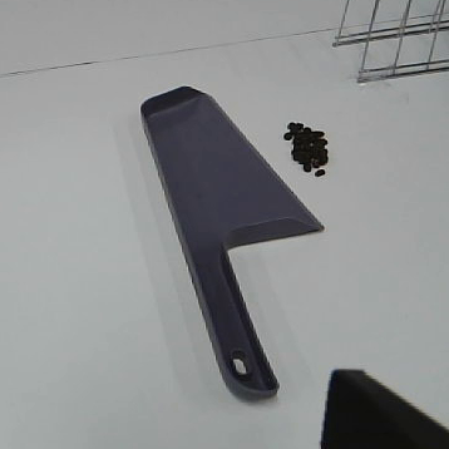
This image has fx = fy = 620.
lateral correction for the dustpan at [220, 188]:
right
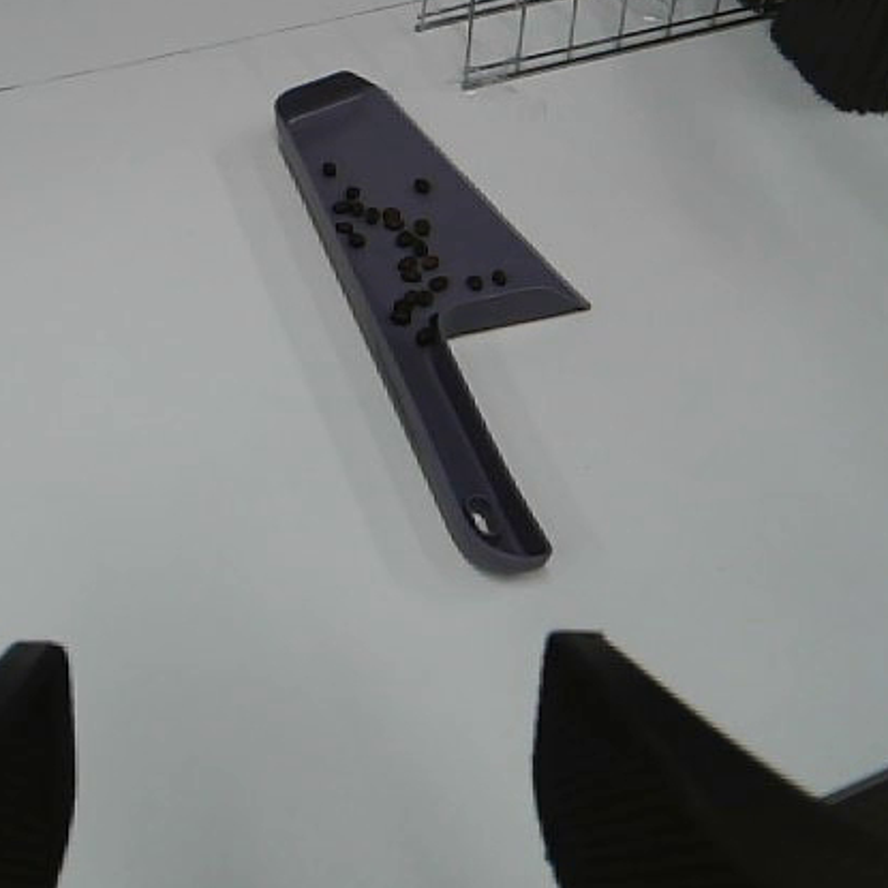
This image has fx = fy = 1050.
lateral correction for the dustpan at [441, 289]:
right
